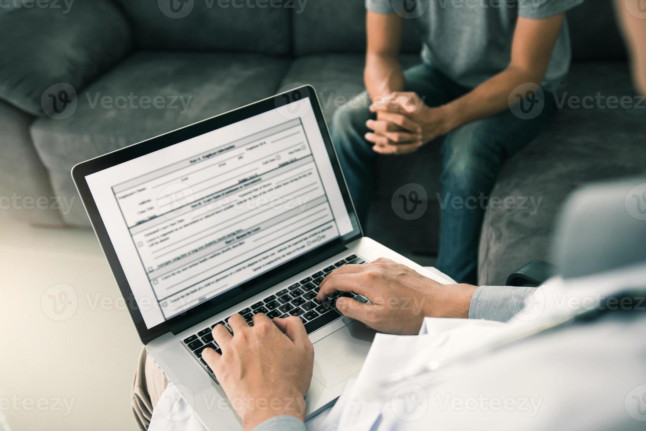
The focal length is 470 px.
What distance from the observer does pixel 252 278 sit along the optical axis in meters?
0.81

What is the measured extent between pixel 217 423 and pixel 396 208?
1.01 meters

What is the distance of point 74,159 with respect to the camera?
153cm

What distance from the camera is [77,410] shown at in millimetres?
1192

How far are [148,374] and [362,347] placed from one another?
0.38m

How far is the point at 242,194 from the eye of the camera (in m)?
0.79

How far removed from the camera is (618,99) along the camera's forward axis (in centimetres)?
145

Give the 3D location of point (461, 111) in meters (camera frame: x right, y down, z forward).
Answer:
(0.38, -0.28, 1.29)

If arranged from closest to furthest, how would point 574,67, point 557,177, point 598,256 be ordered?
point 598,256 < point 557,177 < point 574,67

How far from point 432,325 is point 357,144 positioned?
0.89 metres

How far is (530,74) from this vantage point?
4.16ft

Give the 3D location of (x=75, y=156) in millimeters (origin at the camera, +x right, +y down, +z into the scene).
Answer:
(-799, -189, 1523)

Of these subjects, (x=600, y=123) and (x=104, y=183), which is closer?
(x=104, y=183)

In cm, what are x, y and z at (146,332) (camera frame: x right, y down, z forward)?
(-27, 18, 71)

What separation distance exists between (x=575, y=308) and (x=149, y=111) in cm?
145

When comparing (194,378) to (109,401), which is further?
(109,401)

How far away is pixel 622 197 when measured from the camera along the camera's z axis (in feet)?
1.13

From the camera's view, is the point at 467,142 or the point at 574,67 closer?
the point at 467,142

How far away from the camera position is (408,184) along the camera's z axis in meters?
1.42

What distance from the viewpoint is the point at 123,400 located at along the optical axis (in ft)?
3.97

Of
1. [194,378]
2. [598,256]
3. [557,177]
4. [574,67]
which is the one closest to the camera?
[598,256]

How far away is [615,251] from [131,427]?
1171 mm

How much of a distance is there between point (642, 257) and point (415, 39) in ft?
5.26
